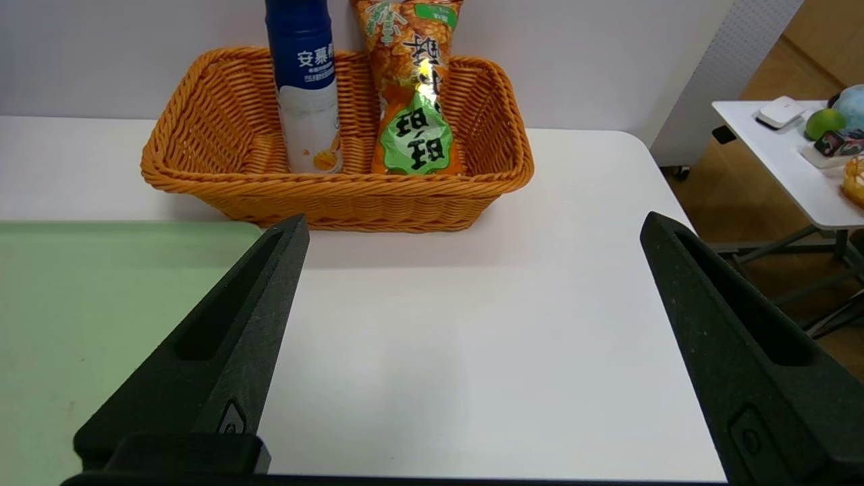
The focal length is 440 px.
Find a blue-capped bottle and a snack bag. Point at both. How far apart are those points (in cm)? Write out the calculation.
Blue-capped bottle: at (301, 41), depth ≈ 30.9 cm
Snack bag: at (406, 28), depth ≈ 36.7 cm
Offset across the image ≈ 8.0 cm
Depth offset = 36.7 − 30.9 = 5.8 cm
Distance = √(offset across the image² + depth offset²) = √(8.0² + 5.8²) = 9.9 cm
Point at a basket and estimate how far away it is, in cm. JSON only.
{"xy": [214, 149], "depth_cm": 39.5}
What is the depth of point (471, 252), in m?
0.397
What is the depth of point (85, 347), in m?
0.308
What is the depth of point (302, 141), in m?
0.371
